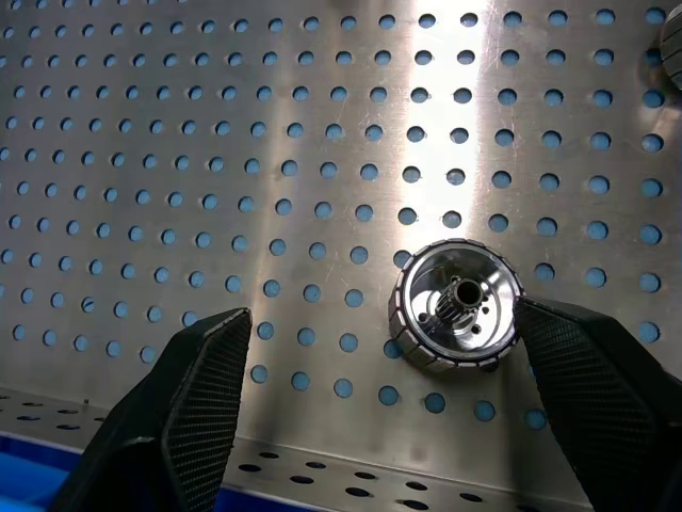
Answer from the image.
Which has the larger distance to the camera, the point at (487, 173) or the point at (463, 329)?
Answer: the point at (487, 173)
I'd like the distance from the camera to the point at (553, 399).
Answer: about 8.8 cm
Of the point at (656, 323) and the point at (194, 399), which has the smaller depth?
Answer: the point at (194, 399)
